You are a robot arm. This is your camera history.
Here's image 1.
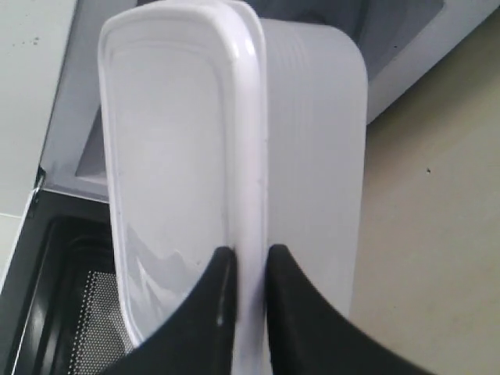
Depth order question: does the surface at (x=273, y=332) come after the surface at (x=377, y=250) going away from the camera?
no

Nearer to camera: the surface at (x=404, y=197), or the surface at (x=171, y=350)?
Closer: the surface at (x=171, y=350)

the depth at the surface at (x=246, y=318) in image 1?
It's about 11.0 cm away.

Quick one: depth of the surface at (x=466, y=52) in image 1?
Close to 29.4 cm.

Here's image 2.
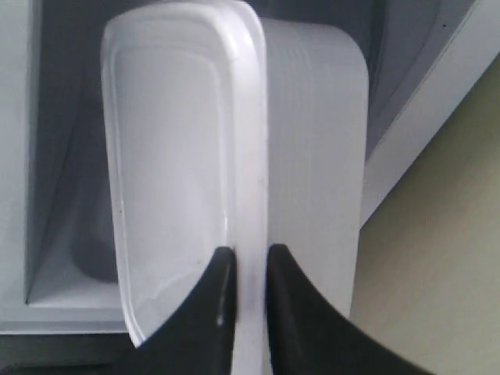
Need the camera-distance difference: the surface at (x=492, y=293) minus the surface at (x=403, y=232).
Depth difference is -6.4 cm.

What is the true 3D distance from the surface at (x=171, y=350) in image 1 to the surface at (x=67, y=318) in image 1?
It's about 30.5 cm.

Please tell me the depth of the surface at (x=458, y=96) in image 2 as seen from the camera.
I'd say 21.6 cm.

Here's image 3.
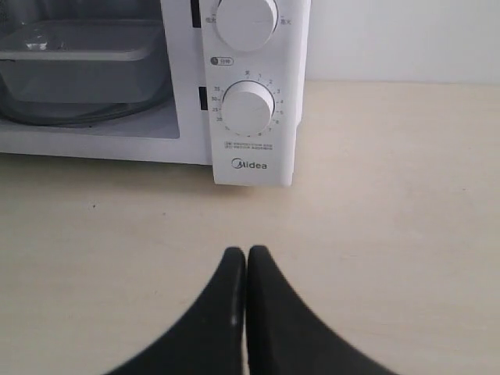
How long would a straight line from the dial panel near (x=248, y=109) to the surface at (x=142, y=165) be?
roughly 18.8 cm

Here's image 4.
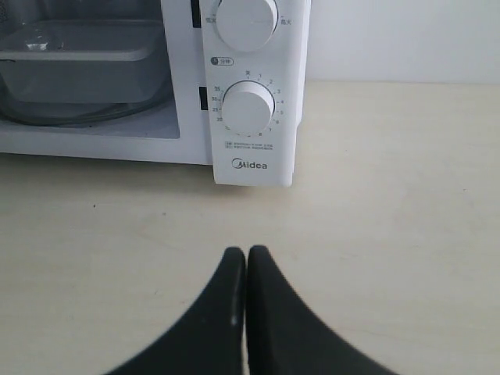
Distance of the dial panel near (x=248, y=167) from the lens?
Estimated at 38.2 cm.

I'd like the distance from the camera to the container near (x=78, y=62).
About 42.6 cm.

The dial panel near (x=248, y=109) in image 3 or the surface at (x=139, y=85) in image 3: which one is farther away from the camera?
My answer is the surface at (x=139, y=85) in image 3.

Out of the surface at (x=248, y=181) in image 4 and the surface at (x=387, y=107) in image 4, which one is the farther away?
The farther one is the surface at (x=387, y=107) in image 4.

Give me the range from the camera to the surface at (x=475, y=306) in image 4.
Close to 30.1 cm.

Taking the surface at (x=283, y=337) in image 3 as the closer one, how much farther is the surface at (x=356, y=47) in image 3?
It's 55.6 cm farther away.

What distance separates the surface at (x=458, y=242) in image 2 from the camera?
Roughly 22.4 cm from the viewpoint.

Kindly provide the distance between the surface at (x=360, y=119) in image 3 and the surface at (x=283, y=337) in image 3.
approx 51.3 cm

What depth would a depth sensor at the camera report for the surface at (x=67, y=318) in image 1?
Looks like 32.1 cm.

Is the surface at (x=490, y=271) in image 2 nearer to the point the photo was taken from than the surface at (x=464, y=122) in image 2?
yes

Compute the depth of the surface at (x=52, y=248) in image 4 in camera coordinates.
35.9 cm from the camera.

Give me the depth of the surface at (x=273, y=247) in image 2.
It's roughly 11.5 cm from the lens.

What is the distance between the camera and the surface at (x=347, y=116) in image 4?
55.6 cm, roughly.

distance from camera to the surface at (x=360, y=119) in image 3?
54.9 cm, roughly.

